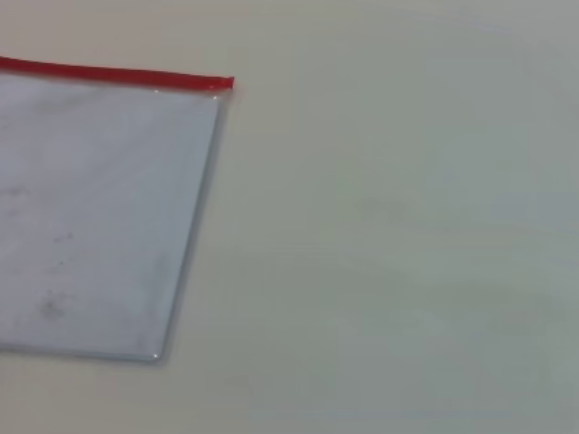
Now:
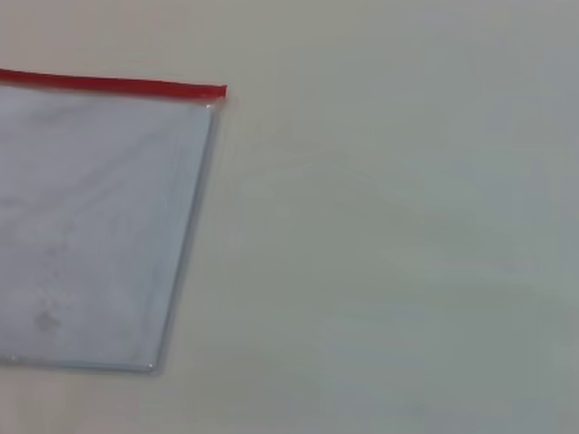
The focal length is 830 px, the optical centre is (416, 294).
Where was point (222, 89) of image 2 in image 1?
[229, 81]
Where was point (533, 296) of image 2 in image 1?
[537, 291]
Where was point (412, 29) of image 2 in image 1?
[419, 23]
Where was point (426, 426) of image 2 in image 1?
[428, 420]
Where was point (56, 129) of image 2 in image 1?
[62, 119]
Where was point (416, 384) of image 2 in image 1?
[419, 377]
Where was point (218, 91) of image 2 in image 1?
[225, 82]
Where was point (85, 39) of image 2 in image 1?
[92, 29]
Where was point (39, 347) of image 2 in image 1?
[42, 336]
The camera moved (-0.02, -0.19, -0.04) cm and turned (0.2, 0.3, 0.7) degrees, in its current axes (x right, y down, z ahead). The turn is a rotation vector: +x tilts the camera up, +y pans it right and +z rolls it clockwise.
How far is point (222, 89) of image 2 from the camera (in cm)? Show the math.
Match in image 1: (229, 81)
Lens distortion: small
Without the rotation = (229, 81) rotated by (-0.2, -0.3, -0.7) degrees = (222, 86)
Parallax in y = 86 - 89 = -3 px, too small to triangulate
Depth ≈ 61.8 cm
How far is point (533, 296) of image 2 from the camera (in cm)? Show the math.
Match in image 1: (537, 291)
Lens distortion: small
Without the rotation = (537, 291) rotated by (-0.2, -0.3, -0.7) degrees = (533, 292)
Parallax in y = 292 - 296 = -4 px, too small to triangulate
Depth ≈ 54.8 cm
